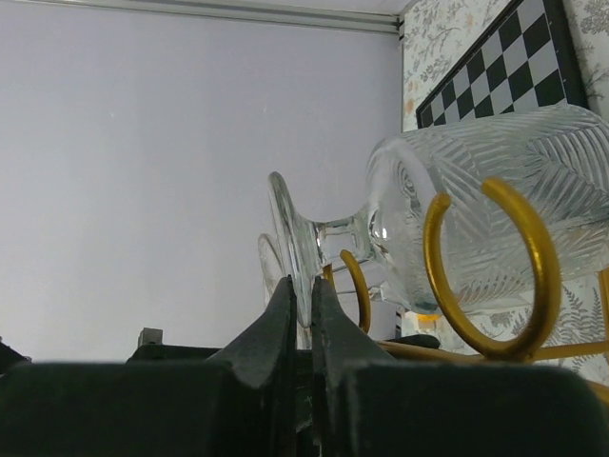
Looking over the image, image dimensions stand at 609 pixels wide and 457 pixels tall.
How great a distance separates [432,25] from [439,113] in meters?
0.18

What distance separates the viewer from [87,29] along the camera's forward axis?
799 millimetres

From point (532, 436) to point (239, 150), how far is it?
2.884 feet

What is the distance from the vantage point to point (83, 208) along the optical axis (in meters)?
0.82

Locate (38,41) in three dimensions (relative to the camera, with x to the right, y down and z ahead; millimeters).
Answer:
(-506, -356, 784)

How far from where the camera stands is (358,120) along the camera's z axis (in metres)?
0.92

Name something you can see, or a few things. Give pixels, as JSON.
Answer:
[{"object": "gold wire rack", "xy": [547, 285]}, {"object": "clear ribbed wine glass", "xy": [558, 171]}]

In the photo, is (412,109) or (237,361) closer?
(237,361)

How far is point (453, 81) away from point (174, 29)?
0.56 meters

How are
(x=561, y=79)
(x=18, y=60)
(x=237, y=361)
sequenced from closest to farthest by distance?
(x=237, y=361)
(x=561, y=79)
(x=18, y=60)

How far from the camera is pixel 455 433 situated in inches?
1.18

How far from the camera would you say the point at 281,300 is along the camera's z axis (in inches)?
4.51

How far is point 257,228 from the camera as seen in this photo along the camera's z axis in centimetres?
89.7

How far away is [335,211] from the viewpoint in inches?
36.61

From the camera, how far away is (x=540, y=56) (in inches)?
18.10

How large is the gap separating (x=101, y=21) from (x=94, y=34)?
0.096ft

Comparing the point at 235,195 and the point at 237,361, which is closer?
the point at 237,361

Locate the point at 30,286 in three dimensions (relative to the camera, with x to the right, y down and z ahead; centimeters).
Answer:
(-54.4, 11.5, 81.5)
